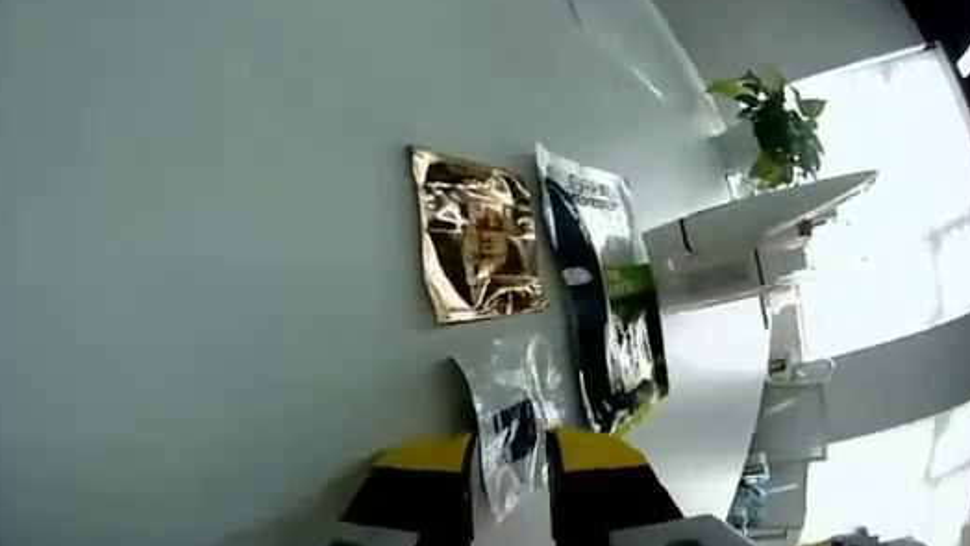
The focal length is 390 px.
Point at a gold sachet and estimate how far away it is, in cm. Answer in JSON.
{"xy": [476, 260], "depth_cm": 14.2}
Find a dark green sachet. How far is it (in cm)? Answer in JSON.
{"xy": [606, 291], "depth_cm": 19.9}
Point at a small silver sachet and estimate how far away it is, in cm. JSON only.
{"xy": [506, 421], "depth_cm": 13.5}
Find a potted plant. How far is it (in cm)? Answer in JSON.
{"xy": [769, 124], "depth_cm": 86.3}
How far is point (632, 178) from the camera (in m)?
0.308
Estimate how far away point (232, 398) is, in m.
0.072
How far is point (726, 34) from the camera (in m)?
1.999
